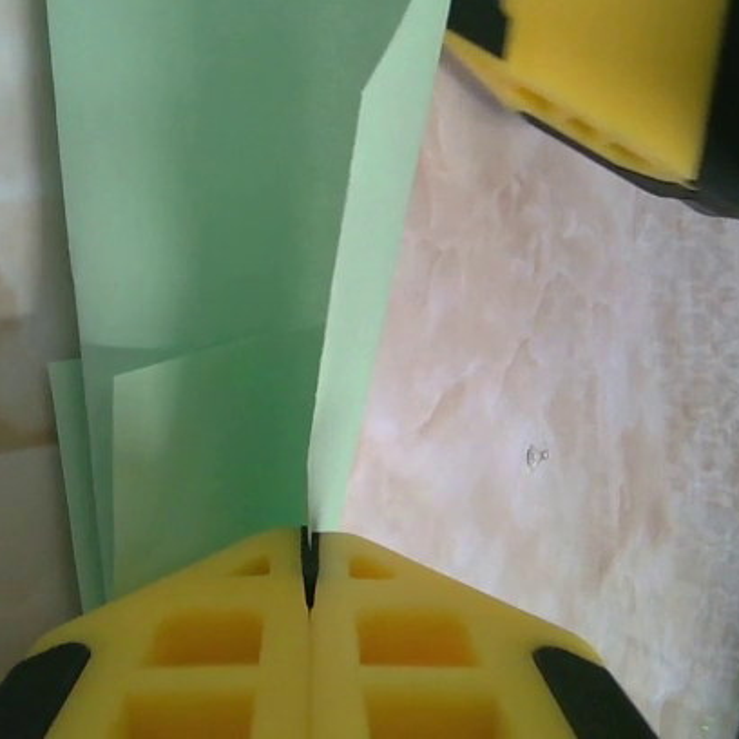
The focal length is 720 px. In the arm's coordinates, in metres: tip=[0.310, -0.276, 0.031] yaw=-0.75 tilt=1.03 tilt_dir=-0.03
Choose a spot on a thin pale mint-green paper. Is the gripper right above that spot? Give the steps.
Thin pale mint-green paper: at (227, 6)
Going straight down, the gripper lands at: (225, 555)
Error right in the image: about -0.021 m
Error up in the image: about 0.068 m
Image right, in the arm's axes = (cos(yaw), sin(yaw)) = (cos(-0.75), sin(-0.75)) = (0.732, -0.682)
Image up, in the arm's axes = (-sin(yaw), cos(yaw)) = (0.682, 0.732)
Move = error right * image right + error up * image up = -0.021 * (0.732, -0.682) + 0.068 * (0.682, 0.732) = (0.031, 0.064) m
New position = tip + move = (0.310, -0.276) + (0.031, 0.064) = (0.341, -0.212) m
Distance to move = sqrt(0.031^2 + 0.064^2) = 0.071 m
Lined up (within 0.02 m)? 0.071 >= 0.02, so no
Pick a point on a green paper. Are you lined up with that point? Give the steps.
Green paper: at (66, 375)
Going straight down, the gripper lands at: (225, 555)
Error right in the image: about -0.027 m
Error up in the image: about 0.025 m
Image right, in the arm's axes = (cos(yaw), sin(yaw)) = (cos(-0.75), sin(-0.75)) = (0.732, -0.682)
Image up, in the arm's axes = (-sin(yaw), cos(yaw)) = (0.682, 0.732)
Move = error right * image right + error up * image up = -0.027 * (0.732, -0.682) + 0.025 * (0.682, 0.732) = (-0.003, 0.037) m
New position = tip + move = (0.310, -0.276) + (-0.003, 0.037) = (0.307, -0.239) m
Distance to move = sqrt((-0.003)^2 + 0.037^2) = 0.037 m
Lined up (within 0.02 m)? 0.037 >= 0.02, so no
